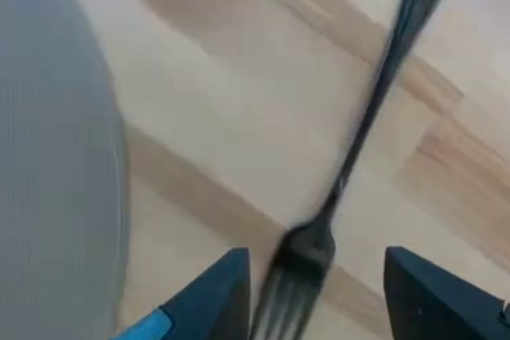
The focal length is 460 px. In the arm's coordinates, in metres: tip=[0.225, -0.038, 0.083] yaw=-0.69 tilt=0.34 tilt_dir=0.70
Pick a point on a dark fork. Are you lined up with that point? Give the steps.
Dark fork: at (304, 255)
Where the gripper would land: (290, 227)
Gap right in the image ≈ 0.007 m
Gap up in the image ≈ -0.013 m
Image right, in the arm's axes = (cos(yaw), sin(yaw)) = (cos(-0.69), sin(-0.69)) = (0.771, -0.637)
Image up, in the arm's axes = (-sin(yaw), cos(yaw)) = (0.637, 0.771)
Move = gap right × image right + gap up × image up = 0.007 × (0.771, -0.637) + (-0.013) × (0.637, 0.771) = (-0.003, -0.014) m
Goal = tip + move = (0.225, -0.038) + (-0.003, -0.014) = (0.222, -0.052) m
Distance to move = √((-0.003)² + (-0.014)²) = 0.014 m
Lined up (within 0.02 m)? 0.014 < 0.02, so yes
